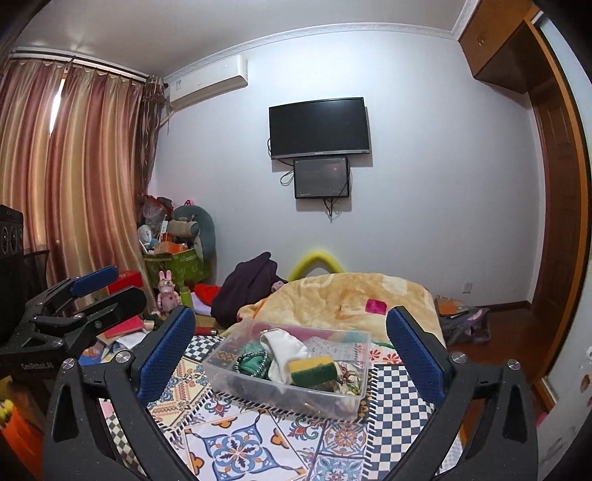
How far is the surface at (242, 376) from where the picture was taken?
That's 298 millimetres.
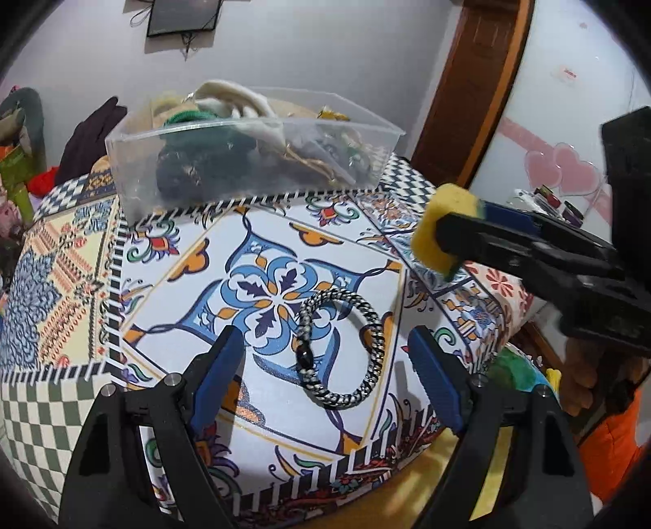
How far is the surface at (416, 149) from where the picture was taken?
That's 2214 millimetres.
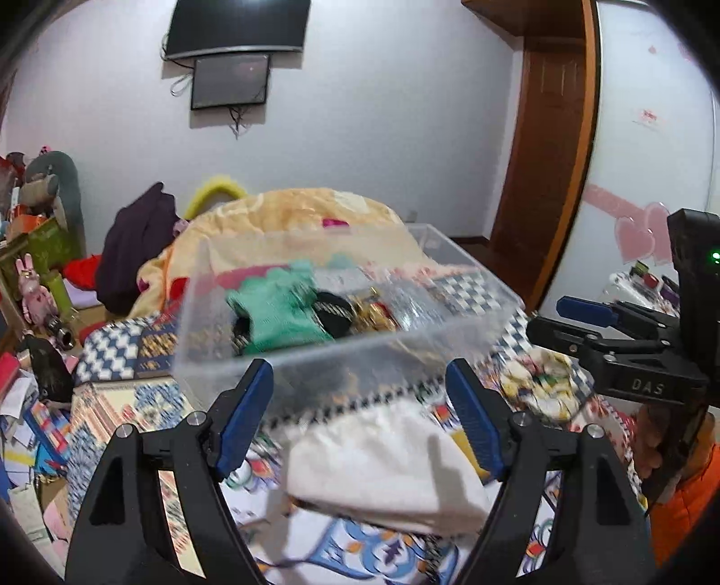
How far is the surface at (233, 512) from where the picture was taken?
That's 117 millimetres.
